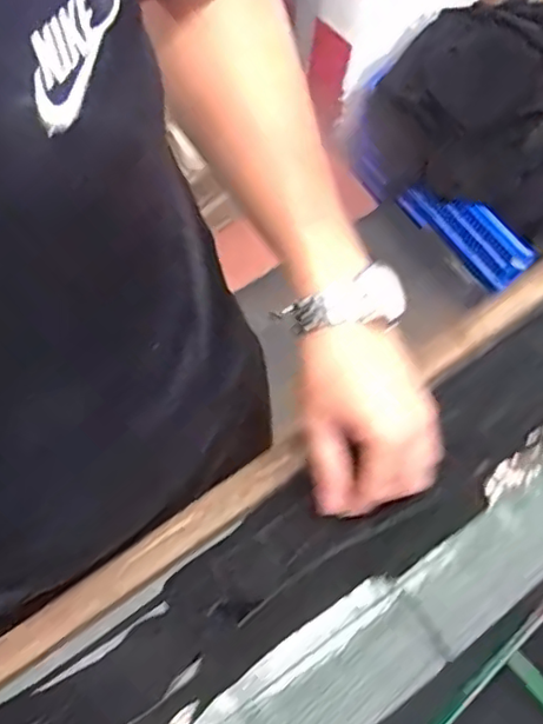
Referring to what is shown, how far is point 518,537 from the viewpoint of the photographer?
0.494 meters

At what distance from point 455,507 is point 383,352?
17.7cm

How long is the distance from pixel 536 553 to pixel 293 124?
0.340 meters

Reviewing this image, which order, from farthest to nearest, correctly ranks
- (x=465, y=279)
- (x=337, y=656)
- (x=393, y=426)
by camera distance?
(x=465, y=279), (x=337, y=656), (x=393, y=426)

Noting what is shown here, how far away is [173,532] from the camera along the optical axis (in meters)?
0.491

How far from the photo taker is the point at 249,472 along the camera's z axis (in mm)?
513

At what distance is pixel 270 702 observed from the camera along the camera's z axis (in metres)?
0.456

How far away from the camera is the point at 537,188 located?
152.2cm

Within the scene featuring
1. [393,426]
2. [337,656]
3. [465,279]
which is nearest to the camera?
[393,426]

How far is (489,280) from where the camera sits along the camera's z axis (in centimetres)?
165.0

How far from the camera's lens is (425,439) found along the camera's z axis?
0.437 meters

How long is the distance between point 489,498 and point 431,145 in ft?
4.099

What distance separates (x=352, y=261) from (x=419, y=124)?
1325mm

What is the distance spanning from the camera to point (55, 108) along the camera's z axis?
0.667 ft

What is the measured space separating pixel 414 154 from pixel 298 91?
1293mm

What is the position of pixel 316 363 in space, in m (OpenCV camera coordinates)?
(0.028, 0.002, 0.431)

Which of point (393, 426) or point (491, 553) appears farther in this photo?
point (491, 553)

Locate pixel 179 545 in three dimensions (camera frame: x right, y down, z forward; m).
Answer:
(-0.068, 0.136, 0.488)

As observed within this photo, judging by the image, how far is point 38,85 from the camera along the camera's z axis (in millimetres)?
199

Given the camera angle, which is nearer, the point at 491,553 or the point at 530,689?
the point at 530,689

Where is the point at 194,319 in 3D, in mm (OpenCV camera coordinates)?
(-42, -22, 376)

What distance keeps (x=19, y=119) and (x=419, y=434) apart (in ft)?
1.017
